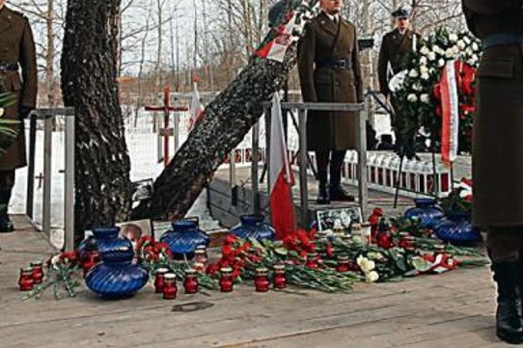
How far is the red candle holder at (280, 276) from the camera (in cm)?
372.1
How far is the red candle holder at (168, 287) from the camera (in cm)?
353.5
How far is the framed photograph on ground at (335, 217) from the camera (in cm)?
558.6
